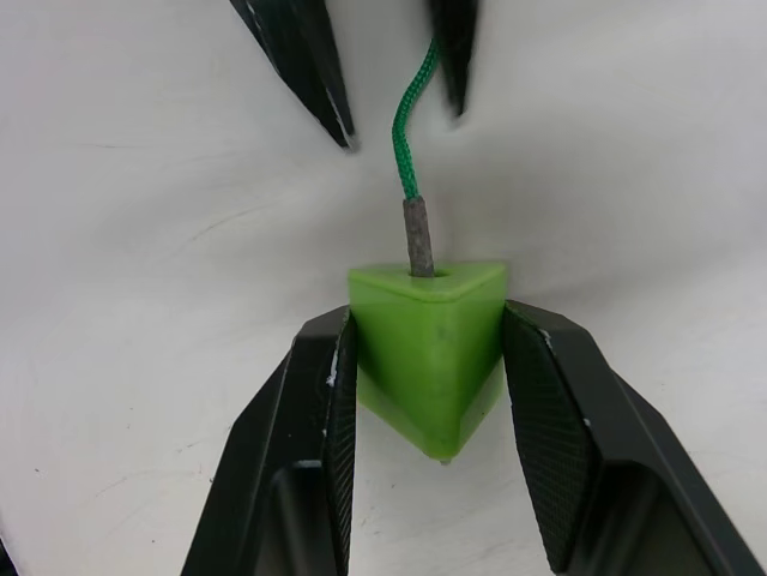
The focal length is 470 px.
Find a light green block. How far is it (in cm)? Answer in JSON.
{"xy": [429, 377], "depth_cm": 8.1}
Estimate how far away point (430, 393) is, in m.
0.082
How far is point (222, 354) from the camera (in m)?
0.102
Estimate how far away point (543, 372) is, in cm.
7.1
